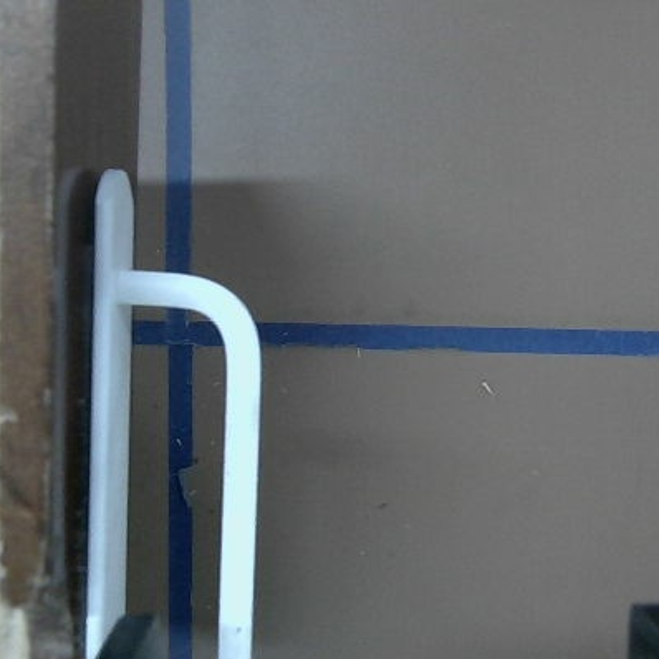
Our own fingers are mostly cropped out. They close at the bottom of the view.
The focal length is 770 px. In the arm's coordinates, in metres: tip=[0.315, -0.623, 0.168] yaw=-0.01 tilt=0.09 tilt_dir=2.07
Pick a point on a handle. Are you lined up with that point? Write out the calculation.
Handle: at (235, 444)
Where the gripper would land: (381, 484)
Offset right in the image ~ -0.035 m
Offset up in the image ~ 0.036 m
Image right, in the arm's axes = (cos(yaw), sin(yaw)) = (cos(-0.01), sin(-0.01)) = (1.000, -0.010)
Image up, in the arm's axes = (-sin(yaw), cos(yaw)) = (0.010, 1.000)
Move = offset right * image right + offset up * image up = -0.035 * (1.000, -0.010) + 0.036 * (0.010, 1.000) = (-0.035, 0.036) m
Goal = tip + move = (0.315, -0.623) + (-0.035, 0.036) = (0.280, -0.587) m
Length of the move = sqrt((-0.035)**2 + 0.036**2) = 0.050 m
Lined up (within 0.02 m)? 0.050 >= 0.02, so no
